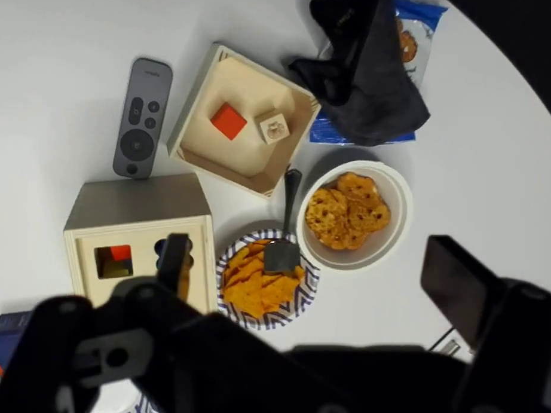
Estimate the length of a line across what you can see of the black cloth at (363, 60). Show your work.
Physical size ≈ 11.7 cm
Edges: (301, 80), (400, 50)
Size in the image = sqrt((400 - 301)^2 + (80 - 50)^2) = 103 px
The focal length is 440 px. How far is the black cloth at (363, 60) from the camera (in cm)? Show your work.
Depth = focal length * physical size / size in the image = 440 * 11.7 / 103 = 50.0 cm
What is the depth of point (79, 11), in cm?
47.1
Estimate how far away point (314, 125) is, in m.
0.526
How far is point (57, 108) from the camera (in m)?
0.500
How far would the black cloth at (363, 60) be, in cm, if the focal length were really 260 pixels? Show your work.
Depth = focal length * physical size / size in the image = 260 * 11.7 / 103 = 29.5 cm
